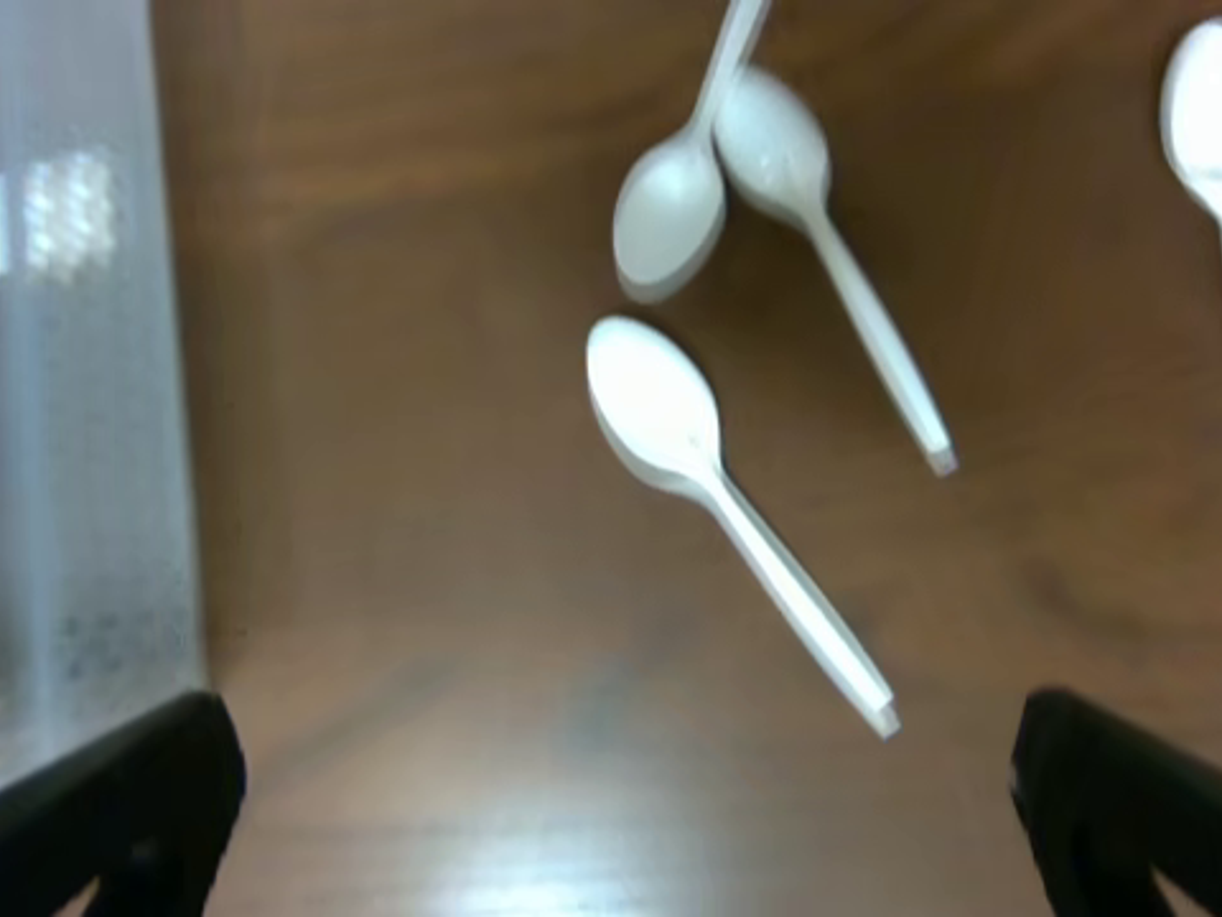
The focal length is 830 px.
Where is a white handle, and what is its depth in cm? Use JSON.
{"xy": [818, 625], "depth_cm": 29.3}
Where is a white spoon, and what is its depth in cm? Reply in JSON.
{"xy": [767, 136], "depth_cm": 31.7}
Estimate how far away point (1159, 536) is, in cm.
28.5
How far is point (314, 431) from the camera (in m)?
0.323
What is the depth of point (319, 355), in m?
0.327
